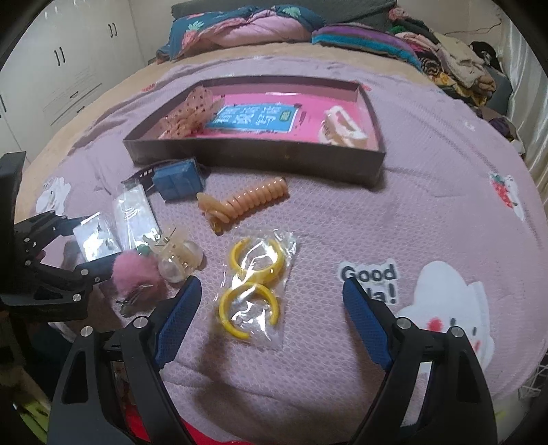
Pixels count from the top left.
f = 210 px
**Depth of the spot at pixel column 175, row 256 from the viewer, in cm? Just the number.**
13.9

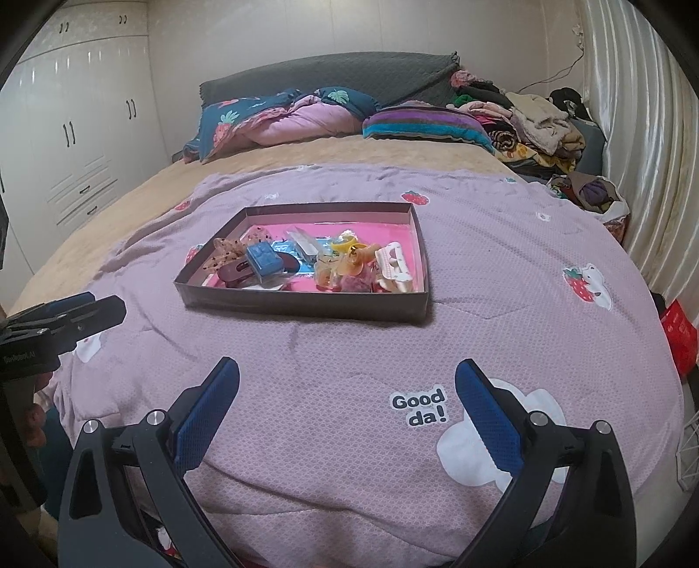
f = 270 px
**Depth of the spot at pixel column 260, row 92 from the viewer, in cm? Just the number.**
166.2

